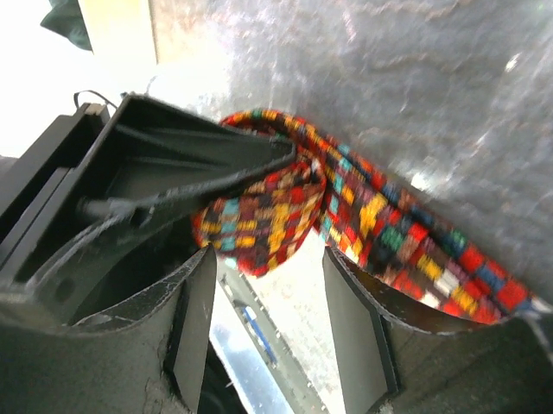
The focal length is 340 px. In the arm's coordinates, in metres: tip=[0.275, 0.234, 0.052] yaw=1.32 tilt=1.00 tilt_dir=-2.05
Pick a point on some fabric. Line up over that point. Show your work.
Fabric: at (333, 193)
Going straight down, the gripper lands at: (292, 243)
Offset right in the image: about -0.002 m
Offset up in the image: about 0.017 m
Image right, in the arm's axes = (cos(yaw), sin(yaw)) = (cos(1.32), sin(1.32)) = (0.248, 0.969)
Image up, in the arm's axes = (-sin(yaw), cos(yaw)) = (-0.969, 0.248)
Move = offset right * image right + offset up * image up = -0.002 * (0.248, 0.969) + 0.017 * (-0.969, 0.248) = (-0.017, 0.002) m
Target = tip + move = (0.275, 0.234) + (-0.017, 0.002) = (0.258, 0.236) m
Length of the move = sqrt((-0.017)^2 + 0.002^2) = 0.017 m
Lined up before the move (within 0.02 m)? 0.017 < 0.02, so yes
